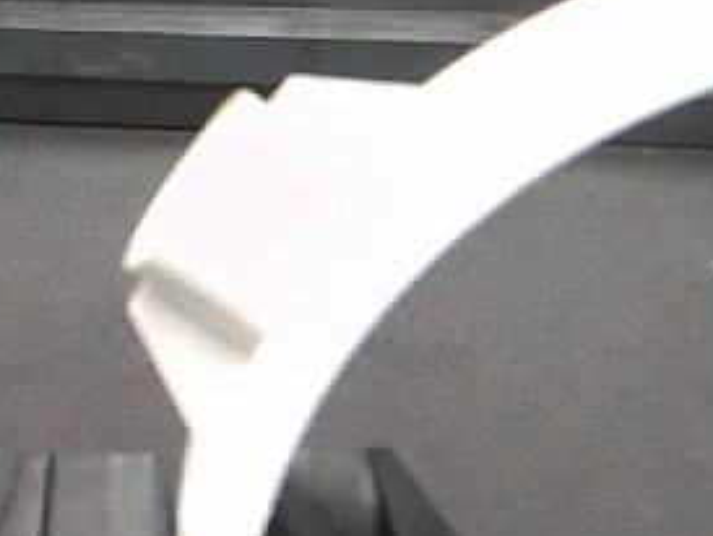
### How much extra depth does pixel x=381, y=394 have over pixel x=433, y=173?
59 cm

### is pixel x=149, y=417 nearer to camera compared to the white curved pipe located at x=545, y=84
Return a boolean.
false

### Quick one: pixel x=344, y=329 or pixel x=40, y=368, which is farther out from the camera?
pixel x=40, y=368

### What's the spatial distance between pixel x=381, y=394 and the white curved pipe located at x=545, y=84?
59 cm

